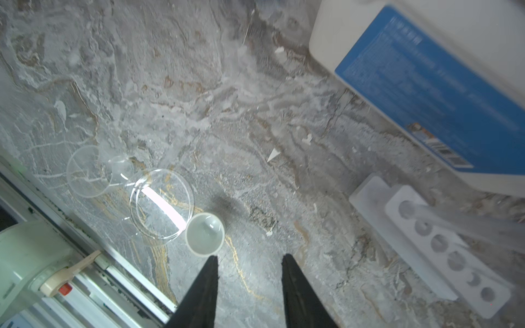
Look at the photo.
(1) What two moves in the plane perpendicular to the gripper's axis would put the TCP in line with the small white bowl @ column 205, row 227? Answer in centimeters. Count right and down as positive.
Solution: (-5.5, 8.9)
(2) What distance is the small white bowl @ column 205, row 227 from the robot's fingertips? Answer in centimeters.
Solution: 15.3
